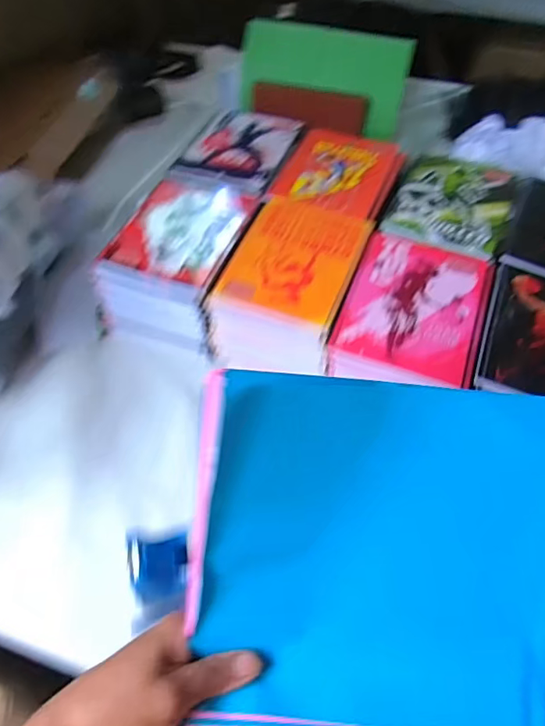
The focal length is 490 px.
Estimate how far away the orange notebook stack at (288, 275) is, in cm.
64.7
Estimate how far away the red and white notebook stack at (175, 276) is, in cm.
68.0
